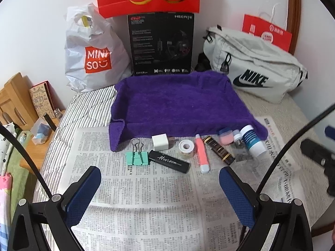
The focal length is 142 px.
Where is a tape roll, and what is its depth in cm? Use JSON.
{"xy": [186, 148], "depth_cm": 26.7}
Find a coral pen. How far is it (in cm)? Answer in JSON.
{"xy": [201, 153], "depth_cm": 26.5}
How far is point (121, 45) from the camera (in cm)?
37.8
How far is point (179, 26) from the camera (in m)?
0.36
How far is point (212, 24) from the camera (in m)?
0.43
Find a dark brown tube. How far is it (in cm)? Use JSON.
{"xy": [219, 149], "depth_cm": 26.9}
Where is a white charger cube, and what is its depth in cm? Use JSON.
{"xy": [160, 142], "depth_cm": 27.1}
